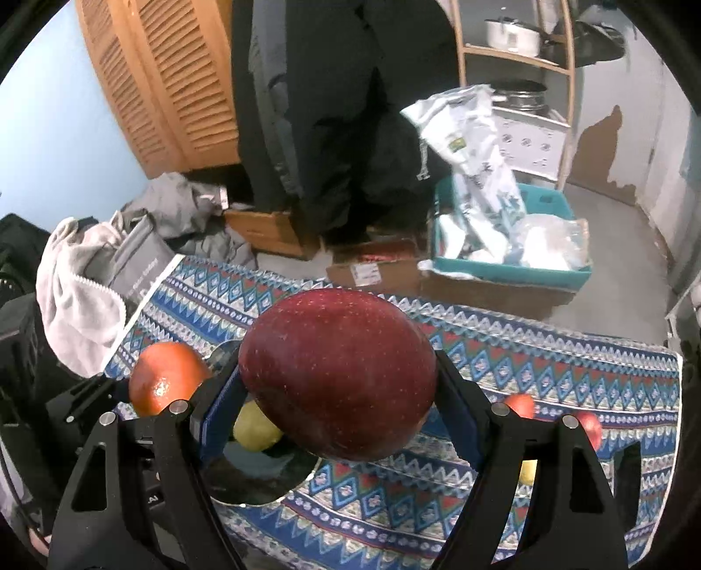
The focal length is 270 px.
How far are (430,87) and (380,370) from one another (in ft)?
1.892

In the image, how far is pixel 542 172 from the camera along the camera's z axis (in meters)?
0.512

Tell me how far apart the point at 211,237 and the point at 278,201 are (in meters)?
0.409

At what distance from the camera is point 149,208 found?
0.703 meters

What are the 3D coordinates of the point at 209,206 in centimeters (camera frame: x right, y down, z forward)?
(-46.1, -27.5, 85.8)

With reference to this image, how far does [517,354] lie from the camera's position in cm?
30.7

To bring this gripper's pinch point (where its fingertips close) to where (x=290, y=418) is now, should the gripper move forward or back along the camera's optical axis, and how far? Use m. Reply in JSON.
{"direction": "back", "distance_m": 0.042}

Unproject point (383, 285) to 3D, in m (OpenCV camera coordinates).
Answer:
(0.123, 0.003, 0.745)

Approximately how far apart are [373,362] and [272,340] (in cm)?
3.5

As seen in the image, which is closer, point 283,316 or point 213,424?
point 213,424

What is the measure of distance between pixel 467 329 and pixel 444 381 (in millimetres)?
287

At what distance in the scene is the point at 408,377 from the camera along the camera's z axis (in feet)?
0.276

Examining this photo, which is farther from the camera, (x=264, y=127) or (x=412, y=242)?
(x=412, y=242)

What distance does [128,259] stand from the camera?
0.519m

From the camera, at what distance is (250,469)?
29.0 cm

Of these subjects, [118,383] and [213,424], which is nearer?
[213,424]

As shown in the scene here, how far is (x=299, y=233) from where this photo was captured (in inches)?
36.11

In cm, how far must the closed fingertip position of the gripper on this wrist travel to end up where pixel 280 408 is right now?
4.7

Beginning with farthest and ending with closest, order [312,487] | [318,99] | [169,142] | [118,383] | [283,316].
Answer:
[169,142] → [318,99] → [312,487] → [118,383] → [283,316]

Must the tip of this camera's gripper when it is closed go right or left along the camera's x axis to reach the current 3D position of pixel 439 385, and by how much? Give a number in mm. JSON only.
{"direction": "right", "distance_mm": 38}

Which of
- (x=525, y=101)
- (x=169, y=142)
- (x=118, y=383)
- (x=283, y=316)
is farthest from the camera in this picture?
(x=169, y=142)

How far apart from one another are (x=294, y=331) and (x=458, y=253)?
0.500 metres

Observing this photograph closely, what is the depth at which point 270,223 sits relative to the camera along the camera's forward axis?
0.907 meters

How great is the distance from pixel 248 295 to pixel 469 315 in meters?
0.373

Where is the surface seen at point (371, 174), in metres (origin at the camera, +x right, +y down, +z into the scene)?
(0.076, -0.255, 0.594)

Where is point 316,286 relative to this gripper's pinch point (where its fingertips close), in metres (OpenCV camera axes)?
(-0.039, -0.032, 0.318)

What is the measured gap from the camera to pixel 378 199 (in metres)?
0.630
